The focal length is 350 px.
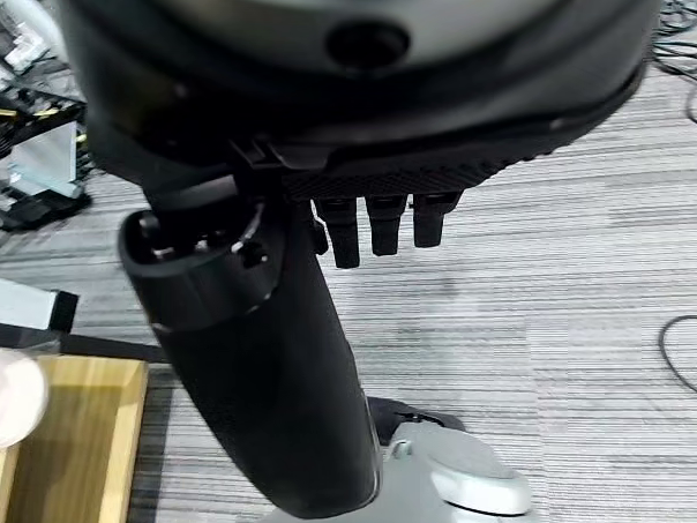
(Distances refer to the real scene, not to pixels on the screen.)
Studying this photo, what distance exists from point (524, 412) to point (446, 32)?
61.3cm

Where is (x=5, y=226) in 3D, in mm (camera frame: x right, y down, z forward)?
(-909, -91, 914)

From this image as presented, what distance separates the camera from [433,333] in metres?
0.599

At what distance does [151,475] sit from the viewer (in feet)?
1.977

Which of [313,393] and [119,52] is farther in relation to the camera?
[313,393]

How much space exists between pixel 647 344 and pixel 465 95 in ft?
2.216

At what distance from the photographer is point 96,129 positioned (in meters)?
0.056

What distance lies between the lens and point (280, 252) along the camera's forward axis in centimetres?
6.4

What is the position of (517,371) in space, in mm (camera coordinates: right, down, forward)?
(272, 176, 555)

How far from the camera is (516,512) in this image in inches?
8.48

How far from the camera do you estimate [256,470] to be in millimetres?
77

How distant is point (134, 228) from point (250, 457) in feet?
0.176

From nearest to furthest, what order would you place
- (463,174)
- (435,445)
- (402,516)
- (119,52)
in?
(119,52) → (463,174) → (402,516) → (435,445)

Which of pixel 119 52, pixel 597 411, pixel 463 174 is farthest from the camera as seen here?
pixel 597 411

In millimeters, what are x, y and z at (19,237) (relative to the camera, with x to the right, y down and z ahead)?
(-851, -62, 893)

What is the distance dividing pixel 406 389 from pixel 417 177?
0.560 m

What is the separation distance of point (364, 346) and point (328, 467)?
0.541 metres

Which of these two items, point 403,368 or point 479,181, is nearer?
point 479,181

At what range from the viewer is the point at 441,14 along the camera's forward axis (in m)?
0.042

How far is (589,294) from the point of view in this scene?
576 mm

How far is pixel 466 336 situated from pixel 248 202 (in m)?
0.586

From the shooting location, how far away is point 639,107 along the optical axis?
0.664 metres

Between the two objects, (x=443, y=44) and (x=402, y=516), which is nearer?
(x=443, y=44)
